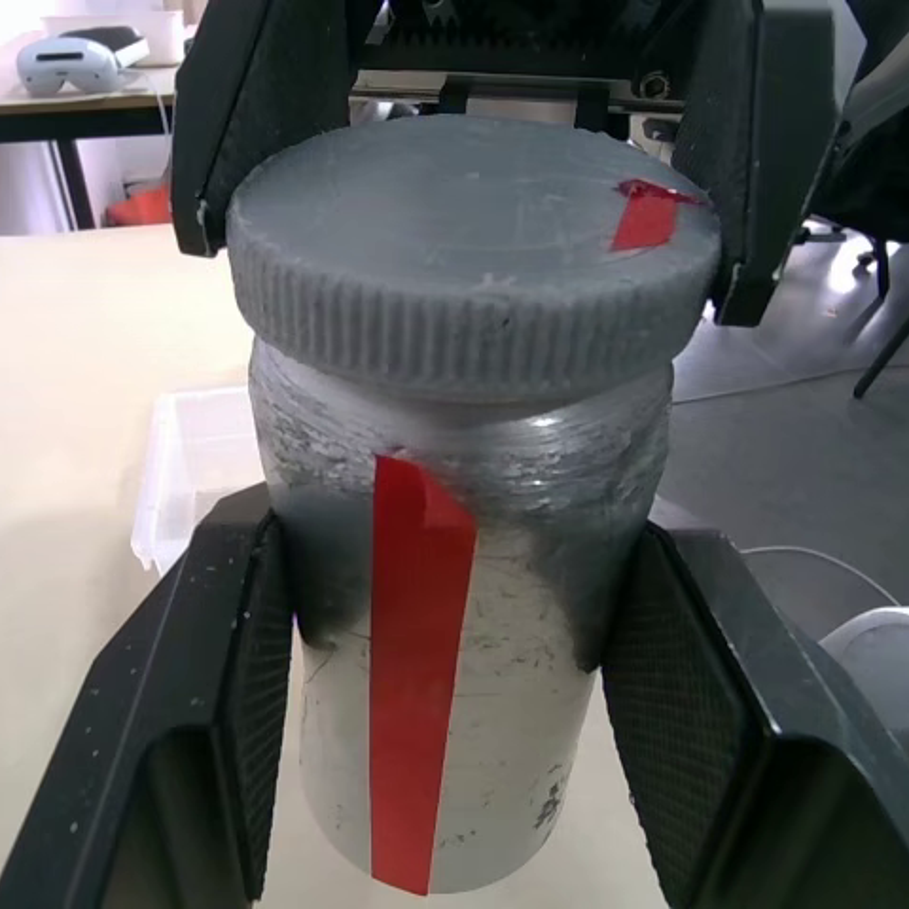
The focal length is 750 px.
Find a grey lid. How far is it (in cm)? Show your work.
Location: (428, 256)
Endpoints: (231, 257), (714, 257)
Apparent size = 714 - 231 = 483 px
Physical size ~ 4.2 cm
Distance from the camera = focal length * physical size / apparent size = 750 * 4.2 / 483 = 6.5 cm
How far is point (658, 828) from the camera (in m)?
0.07
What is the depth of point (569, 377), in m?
0.06
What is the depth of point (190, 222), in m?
0.08
